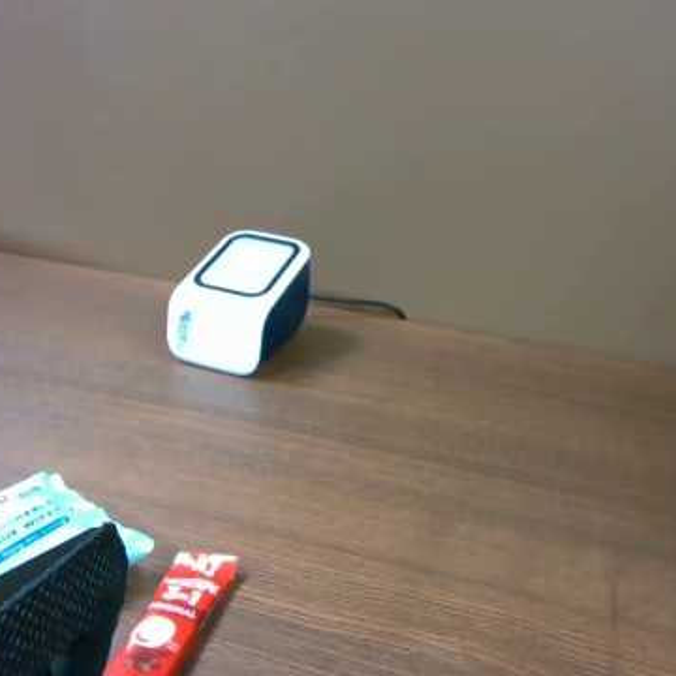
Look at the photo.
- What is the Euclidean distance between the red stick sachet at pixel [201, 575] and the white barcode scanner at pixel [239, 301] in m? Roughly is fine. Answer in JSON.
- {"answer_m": 0.24}
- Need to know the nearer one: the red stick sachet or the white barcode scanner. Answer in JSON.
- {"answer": "red stick sachet"}
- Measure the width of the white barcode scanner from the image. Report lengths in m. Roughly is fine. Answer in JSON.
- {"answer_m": 0.11}
